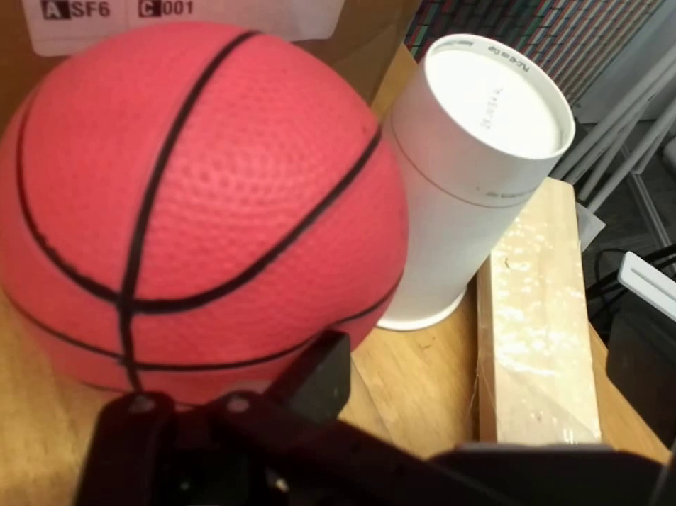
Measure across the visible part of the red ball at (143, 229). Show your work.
Physical span: about 9.9 cm
Endpoints: (3, 287), (379, 132)
Apparent span = sqrt((379 - 3)^2 + (287 - 132)^2) = 407 px
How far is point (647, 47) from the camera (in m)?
1.385
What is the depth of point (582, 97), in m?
1.498
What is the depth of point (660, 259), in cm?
64.2
